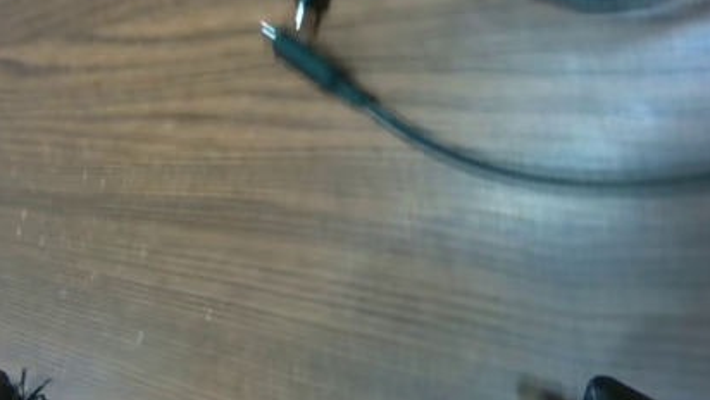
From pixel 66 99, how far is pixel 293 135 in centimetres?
12.9

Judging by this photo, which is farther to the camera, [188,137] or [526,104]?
[188,137]

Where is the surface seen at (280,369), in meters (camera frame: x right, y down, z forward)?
(-0.027, 0.060, 0.197)

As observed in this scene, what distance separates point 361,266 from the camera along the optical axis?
18.0 centimetres

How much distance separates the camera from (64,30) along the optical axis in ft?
0.806

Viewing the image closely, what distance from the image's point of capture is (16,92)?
10.50 inches

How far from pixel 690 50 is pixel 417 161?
7.2cm

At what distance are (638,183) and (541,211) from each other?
24 millimetres

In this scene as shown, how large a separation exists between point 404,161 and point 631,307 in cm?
7.1

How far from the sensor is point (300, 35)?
186 millimetres

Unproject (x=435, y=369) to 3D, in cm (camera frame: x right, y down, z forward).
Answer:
(2.4, 5.1, 17.0)

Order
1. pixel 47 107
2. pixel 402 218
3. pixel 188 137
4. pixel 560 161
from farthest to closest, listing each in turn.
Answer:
pixel 47 107 > pixel 188 137 > pixel 402 218 > pixel 560 161

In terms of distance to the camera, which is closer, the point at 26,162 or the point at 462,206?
the point at 462,206

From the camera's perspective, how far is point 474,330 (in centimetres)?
16.4

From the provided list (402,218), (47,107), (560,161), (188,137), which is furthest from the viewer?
(47,107)

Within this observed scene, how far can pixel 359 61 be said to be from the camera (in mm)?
176

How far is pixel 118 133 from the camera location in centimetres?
23.2

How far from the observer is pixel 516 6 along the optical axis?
0.505 feet

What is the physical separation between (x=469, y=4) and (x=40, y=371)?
0.260 metres

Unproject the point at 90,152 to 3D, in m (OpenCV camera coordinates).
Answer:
(-0.118, -0.021, 0.241)

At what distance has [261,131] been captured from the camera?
0.196 metres

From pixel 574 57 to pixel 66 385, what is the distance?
257mm
